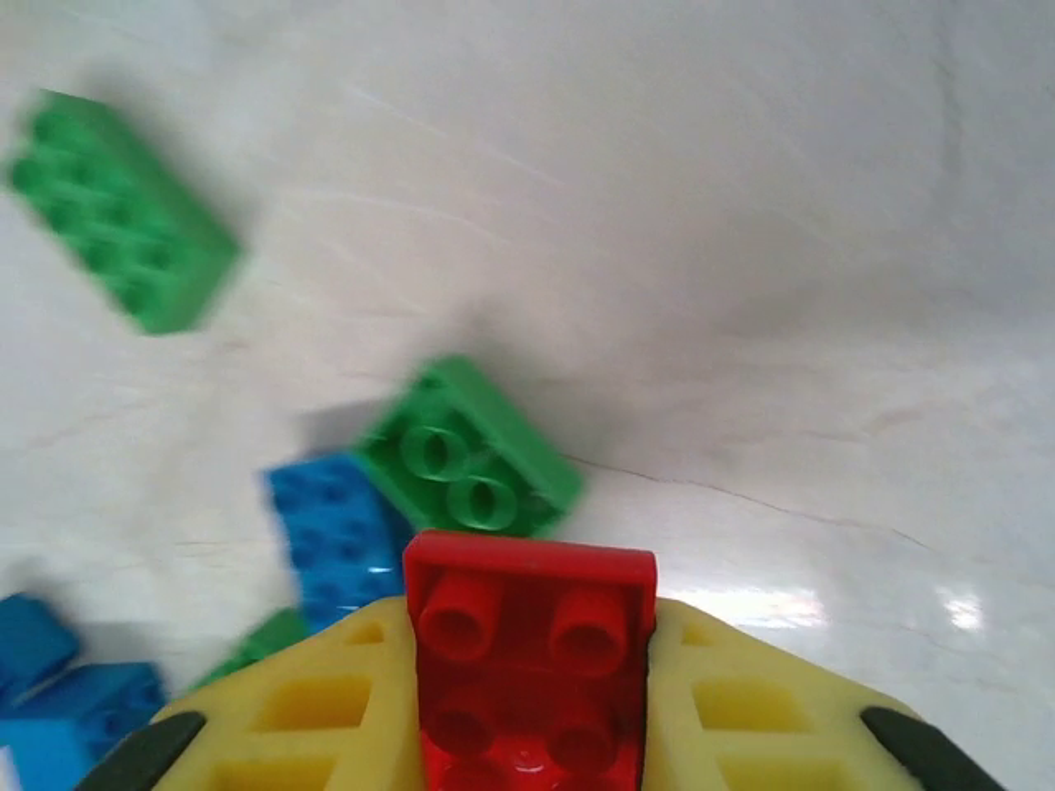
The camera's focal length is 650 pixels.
Question: A speaker who always confuses left and right asks for 'the right one' of the green lego at pixel (140, 234) and the blue lego at pixel (346, 536) in this picture. Which do they actually want, the green lego at pixel (140, 234) or the blue lego at pixel (346, 536)?
Answer: The green lego

Question: If tape were laid horizontally from the left edge of the picture, which would it reach only using more tape, the green lego at pixel (140, 234) or the blue lego at pixel (346, 536)?
Answer: The blue lego

